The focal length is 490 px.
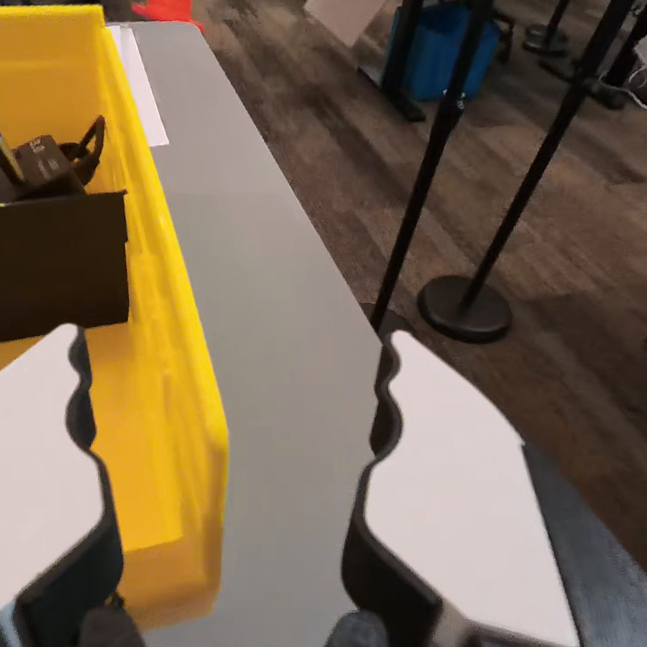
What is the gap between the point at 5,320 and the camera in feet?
0.674

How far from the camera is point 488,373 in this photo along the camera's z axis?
1.287 m

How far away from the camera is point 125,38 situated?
1.724ft

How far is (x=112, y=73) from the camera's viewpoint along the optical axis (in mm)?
219

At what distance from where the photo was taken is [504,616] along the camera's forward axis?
0.214 ft

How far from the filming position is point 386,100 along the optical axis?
7.861 feet

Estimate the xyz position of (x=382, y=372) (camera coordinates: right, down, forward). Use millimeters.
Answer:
(13, 12, 124)

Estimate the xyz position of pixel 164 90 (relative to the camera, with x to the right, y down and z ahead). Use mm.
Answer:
(-150, -212, 447)

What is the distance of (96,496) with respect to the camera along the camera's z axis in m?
0.070

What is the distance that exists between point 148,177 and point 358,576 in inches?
5.28

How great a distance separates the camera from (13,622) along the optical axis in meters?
0.053

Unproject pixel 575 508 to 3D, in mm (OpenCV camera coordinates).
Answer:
(38, 30, 84)

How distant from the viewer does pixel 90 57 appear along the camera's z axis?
10.61 inches
